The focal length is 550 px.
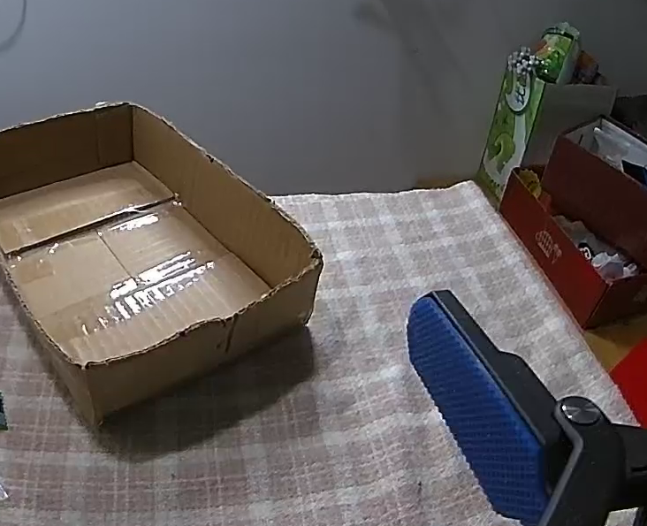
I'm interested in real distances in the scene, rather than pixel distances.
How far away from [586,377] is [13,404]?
36.9 centimetres

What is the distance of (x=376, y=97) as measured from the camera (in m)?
0.853

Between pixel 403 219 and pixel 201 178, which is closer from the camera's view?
pixel 201 178

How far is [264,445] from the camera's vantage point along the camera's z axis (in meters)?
0.295

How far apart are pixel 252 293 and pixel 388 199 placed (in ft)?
0.585

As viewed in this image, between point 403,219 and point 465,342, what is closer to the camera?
point 465,342

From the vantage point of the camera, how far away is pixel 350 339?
365 millimetres

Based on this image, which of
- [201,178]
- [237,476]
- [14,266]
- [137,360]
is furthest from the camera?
[201,178]

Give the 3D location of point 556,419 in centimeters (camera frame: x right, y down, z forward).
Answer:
(3.9, 2.7, 8.2)

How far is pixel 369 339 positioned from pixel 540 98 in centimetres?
63.1

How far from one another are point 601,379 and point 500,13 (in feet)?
2.223

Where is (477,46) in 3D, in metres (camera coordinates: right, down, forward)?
(0.274, -0.341, 0.843)

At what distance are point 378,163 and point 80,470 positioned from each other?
77.1cm

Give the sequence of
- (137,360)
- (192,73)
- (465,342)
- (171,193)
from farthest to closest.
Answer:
1. (192,73)
2. (171,193)
3. (137,360)
4. (465,342)

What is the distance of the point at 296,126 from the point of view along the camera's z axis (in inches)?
33.37

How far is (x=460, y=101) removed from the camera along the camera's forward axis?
90.5 cm

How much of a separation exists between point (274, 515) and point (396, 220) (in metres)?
0.278

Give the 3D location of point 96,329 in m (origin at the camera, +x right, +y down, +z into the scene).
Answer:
(-0.142, 0.047, 0.329)

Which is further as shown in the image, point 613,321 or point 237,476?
point 613,321

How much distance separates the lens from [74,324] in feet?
1.070

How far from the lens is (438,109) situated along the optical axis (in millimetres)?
903

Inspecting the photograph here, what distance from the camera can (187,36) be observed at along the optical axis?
2.310ft

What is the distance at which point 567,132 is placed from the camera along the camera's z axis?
79.1cm
